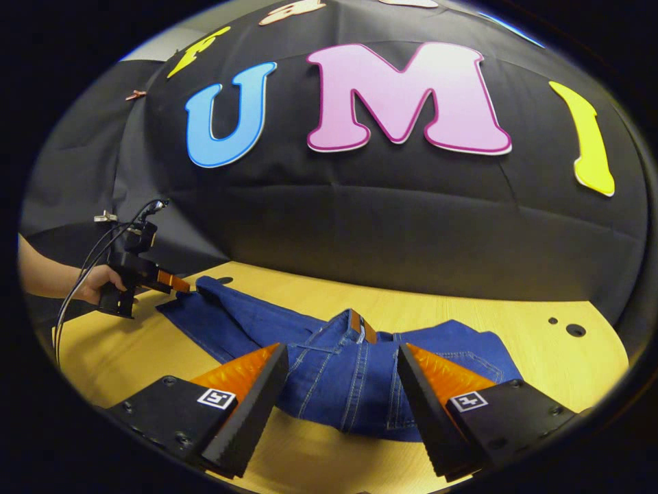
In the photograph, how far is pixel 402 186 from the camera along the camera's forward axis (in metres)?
0.364

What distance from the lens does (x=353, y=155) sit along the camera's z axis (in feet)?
1.226

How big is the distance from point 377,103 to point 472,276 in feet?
1.393

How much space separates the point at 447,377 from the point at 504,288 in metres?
0.407

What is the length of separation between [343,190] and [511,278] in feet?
1.346

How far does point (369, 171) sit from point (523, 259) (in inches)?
14.38

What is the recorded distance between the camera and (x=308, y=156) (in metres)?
0.409

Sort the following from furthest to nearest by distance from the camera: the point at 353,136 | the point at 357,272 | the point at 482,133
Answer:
the point at 357,272 → the point at 353,136 → the point at 482,133

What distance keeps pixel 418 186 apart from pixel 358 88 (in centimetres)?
24.5

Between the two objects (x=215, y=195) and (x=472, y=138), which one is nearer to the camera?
(x=472, y=138)

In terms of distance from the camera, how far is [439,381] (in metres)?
0.082

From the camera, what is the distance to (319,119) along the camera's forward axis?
1.187ft

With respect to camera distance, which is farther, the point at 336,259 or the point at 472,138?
the point at 336,259

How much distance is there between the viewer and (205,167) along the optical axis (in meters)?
0.512

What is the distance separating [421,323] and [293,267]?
364 mm

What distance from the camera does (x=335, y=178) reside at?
410 mm

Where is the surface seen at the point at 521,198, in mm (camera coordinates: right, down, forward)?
(338, -101, 267)

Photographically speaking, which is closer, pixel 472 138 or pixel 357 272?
pixel 472 138

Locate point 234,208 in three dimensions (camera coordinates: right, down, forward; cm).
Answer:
(-26.2, -12.0, 56.1)

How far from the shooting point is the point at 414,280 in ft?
1.463

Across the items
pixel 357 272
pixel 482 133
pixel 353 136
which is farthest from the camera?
pixel 357 272

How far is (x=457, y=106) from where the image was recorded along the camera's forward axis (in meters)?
0.252

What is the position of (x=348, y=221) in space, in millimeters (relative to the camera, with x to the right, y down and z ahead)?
(40, -60, 444)
